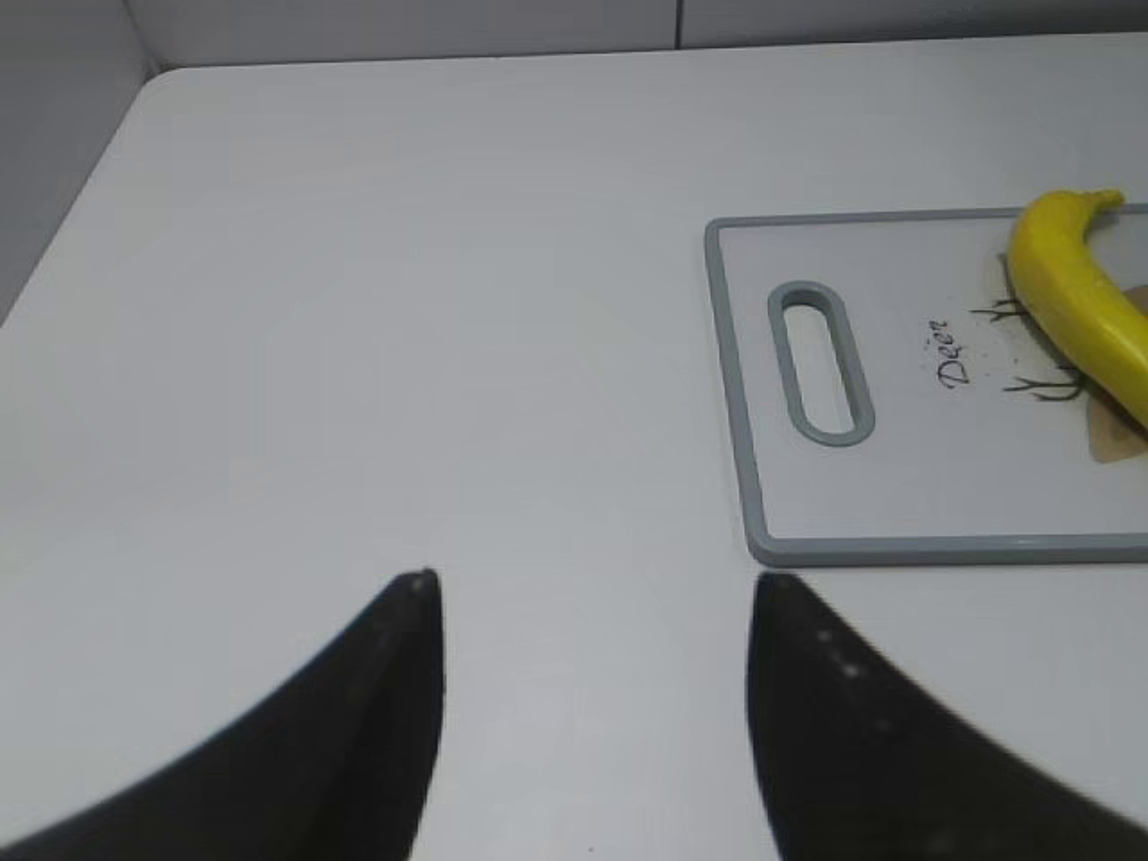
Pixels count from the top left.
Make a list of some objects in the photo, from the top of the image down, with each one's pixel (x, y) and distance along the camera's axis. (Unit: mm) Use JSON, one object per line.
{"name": "yellow banana", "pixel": [1052, 269], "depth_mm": 437}
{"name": "white cutting board", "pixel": [967, 456], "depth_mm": 403}

